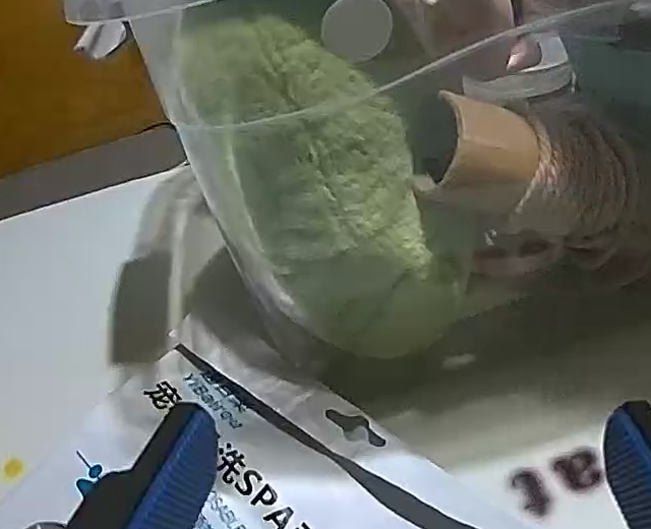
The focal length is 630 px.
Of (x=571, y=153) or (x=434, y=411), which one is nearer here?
(x=571, y=153)

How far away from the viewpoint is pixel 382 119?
0.195 metres

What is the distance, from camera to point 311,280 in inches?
9.19

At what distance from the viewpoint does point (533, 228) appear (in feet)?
0.754

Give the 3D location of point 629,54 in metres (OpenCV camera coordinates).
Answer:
(0.104, -0.074, 0.190)

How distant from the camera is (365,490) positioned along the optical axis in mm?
235

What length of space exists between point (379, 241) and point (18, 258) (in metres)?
0.338

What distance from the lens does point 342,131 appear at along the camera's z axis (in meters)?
0.197

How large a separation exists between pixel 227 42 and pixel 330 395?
15.4 cm

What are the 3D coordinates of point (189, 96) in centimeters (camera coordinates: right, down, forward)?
(-4.3, -5.1, 18.4)

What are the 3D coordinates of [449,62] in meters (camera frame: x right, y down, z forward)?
(0.037, -0.062, 0.181)

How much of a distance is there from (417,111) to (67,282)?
0.305 meters

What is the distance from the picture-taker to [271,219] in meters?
0.220

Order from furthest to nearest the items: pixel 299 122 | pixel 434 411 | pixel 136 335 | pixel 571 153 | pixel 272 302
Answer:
pixel 136 335 > pixel 434 411 > pixel 272 302 > pixel 571 153 > pixel 299 122

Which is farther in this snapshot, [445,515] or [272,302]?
[272,302]

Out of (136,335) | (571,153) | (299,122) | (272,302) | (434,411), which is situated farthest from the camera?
(136,335)

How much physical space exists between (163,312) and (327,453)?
0.523ft

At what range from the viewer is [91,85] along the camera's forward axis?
100.2 cm

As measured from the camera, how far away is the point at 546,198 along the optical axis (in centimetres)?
21.9

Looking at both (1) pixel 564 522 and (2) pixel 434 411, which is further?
(2) pixel 434 411

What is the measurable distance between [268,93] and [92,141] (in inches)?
38.83

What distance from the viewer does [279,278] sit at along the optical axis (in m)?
0.236
